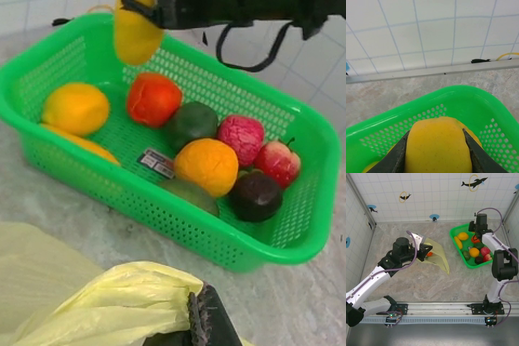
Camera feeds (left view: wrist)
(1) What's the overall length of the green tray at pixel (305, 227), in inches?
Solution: 14.9 inches
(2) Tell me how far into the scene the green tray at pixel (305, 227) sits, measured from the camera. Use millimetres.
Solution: 437 millimetres
